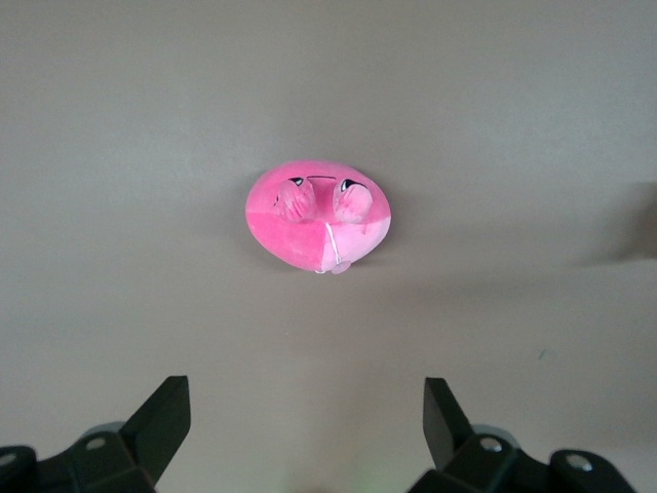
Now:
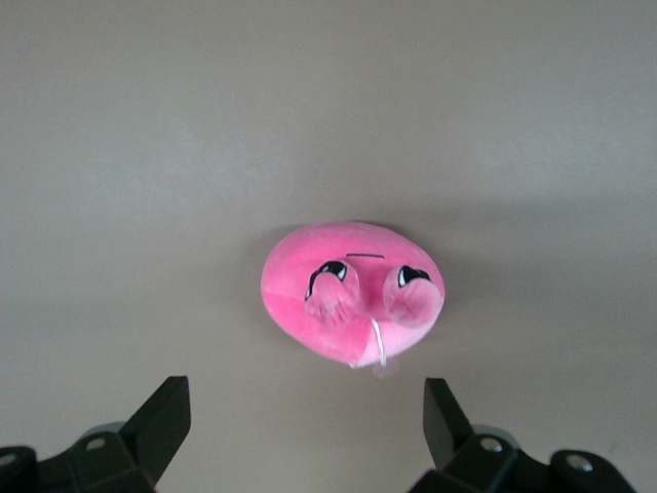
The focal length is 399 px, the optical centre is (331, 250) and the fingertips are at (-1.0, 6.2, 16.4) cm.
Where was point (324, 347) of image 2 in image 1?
[294, 254]
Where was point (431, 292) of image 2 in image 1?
[364, 193]
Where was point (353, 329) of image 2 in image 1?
[313, 233]
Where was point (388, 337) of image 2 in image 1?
[339, 238]
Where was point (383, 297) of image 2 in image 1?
[332, 203]
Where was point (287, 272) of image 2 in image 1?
[264, 193]
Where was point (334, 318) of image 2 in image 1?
[292, 211]
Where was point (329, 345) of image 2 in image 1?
[297, 252]
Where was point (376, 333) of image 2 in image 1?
[329, 235]
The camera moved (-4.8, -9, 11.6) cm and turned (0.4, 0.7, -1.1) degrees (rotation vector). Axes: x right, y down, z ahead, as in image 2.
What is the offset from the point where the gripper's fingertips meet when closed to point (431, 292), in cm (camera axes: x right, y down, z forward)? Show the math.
In image 1: (364, 193)
Lens distortion: small
Without the rotation = (364, 193) rotated by (-0.4, -0.7, 1.1) degrees = (360, 196)
Parallax in y = 196 - 292 = -96 px
Pixels from centre = 196 - 250 = -54 px
Depth = (focal length × move down - pixels from centre × move ahead) / parallax = (399 × (-9) - (-54) × 11.6) / (-96) = (-3591 - (-626.4)) / (-96) = -2964.6 / (-96) = 30.9 cm
Right of the camera = (x - centre x) × depth / focal length = (431 - 331) × 30.9 / 399 = 7.7 cm
Down from the camera = (y - centre y) × depth / focal length = (292 - 250) × 30.9 / 399 = 3.3 cm
Offset = (right, down, depth) - fingertips = (7.7, 3.3, 30.9) - (-1.0, 6.2, 16.4) = (8.7, -2.9, 14.5) cm
If I closed now, would that point be between the fingertips? no
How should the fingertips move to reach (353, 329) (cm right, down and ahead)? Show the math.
In image 1: (313, 233)
Lens distortion: small
Without the rotation = (313, 233) rotated by (-0.4, -0.7, 1.1) degrees = (308, 235)
Parallax in y = 235 - 329 = -94 px
Pixels from centre = 235 - 250 = -15 px
Depth = (focal length × move down - pixels from centre × move ahead) / parallax = (399 × (-9) - (-15) × 11.6) / (-94) = (-3591 - (-174)) / (-94) = -3417 / (-94) = 36.4 cm
Right of the camera = (x - centre x) × depth / focal length = (353 - 331) × 36.4 / 399 = 2.0 cm
Down from the camera = (y - centre y) × depth / focal length = (329 - 250) × 36.4 / 399 = 7.2 cm
Offset = (right, down, depth) - fingertips = (2.0, 7.2, 36.4) - (-1.0, 6.2, 16.4) = (3.0, 1.0, 20.0) cm
If I closed now, would that point be between the fingertips? no
